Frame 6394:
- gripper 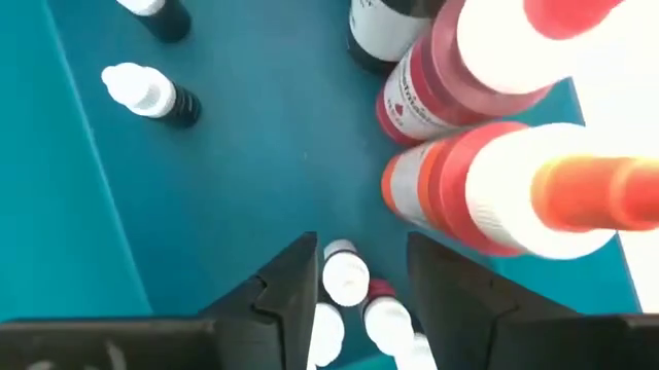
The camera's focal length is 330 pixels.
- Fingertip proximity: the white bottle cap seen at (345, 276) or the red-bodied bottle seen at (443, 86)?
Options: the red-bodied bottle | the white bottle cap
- the white bottle cap
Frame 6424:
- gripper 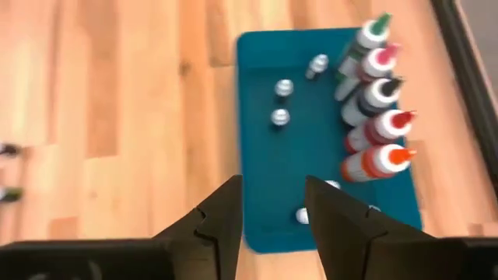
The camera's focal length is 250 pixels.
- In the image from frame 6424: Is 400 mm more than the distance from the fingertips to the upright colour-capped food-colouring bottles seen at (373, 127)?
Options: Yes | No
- Yes
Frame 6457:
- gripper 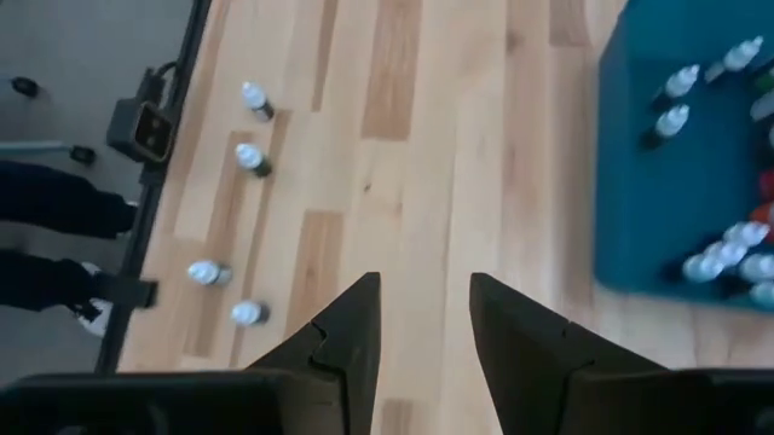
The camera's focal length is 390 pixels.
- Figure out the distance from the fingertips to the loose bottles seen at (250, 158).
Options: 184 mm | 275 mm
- 275 mm
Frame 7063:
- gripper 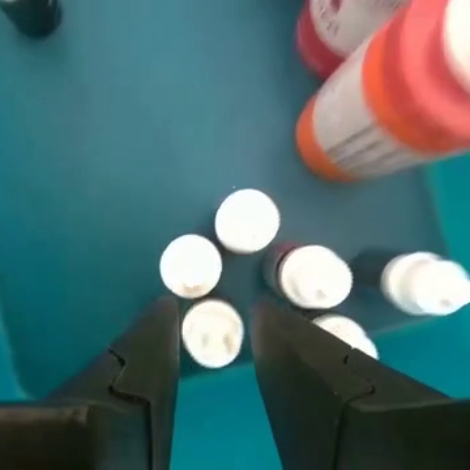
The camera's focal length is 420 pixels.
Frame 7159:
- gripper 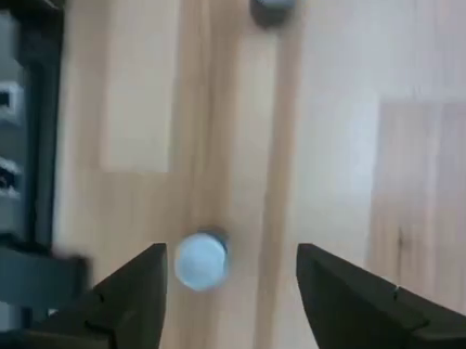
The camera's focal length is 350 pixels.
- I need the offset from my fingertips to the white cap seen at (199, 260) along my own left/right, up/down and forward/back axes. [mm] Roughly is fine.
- left by 10 mm, down by 6 mm, forward by 7 mm
